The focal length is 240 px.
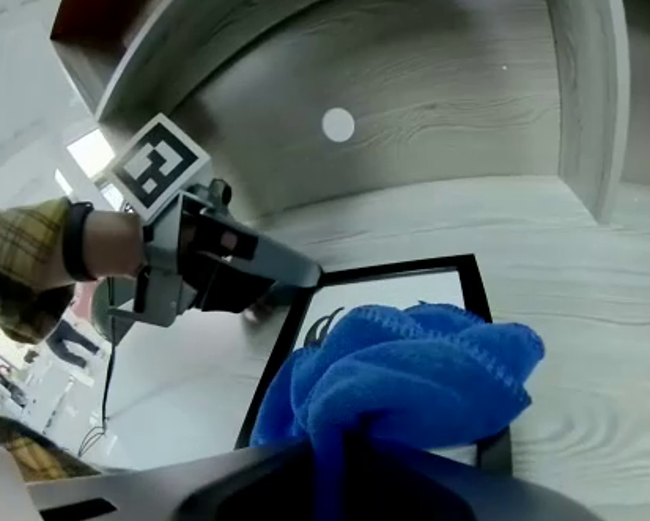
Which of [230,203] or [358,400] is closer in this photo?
[358,400]

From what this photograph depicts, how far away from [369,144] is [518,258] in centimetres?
26.5

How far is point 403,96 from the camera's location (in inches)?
11.37

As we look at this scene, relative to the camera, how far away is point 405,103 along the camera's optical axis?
293 millimetres

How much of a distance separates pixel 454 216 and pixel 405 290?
0.428ft

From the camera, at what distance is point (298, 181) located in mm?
438

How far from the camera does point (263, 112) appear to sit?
37.3 cm

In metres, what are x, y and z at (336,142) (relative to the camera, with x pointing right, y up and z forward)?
(0.016, 0.185, 0.367)

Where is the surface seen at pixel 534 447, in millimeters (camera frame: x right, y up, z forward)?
(104, -85, 68)

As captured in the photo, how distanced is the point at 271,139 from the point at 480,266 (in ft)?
1.238

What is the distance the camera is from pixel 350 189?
408mm

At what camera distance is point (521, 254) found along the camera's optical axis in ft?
0.556

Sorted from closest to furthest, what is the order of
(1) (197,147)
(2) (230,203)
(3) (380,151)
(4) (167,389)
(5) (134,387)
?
(1) (197,147), (4) (167,389), (5) (134,387), (3) (380,151), (2) (230,203)

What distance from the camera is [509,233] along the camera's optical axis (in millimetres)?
195

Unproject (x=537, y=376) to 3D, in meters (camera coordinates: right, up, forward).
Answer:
(0.121, -0.059, 0.095)

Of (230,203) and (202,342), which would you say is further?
(230,203)

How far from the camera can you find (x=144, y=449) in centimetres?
14.9

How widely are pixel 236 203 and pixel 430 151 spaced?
39.9 centimetres

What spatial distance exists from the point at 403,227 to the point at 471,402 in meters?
0.214

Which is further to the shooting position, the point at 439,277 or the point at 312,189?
the point at 312,189

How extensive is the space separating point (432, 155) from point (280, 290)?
0.915 ft

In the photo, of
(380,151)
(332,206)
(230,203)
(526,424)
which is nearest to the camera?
(526,424)

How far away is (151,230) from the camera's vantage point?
0.150 m
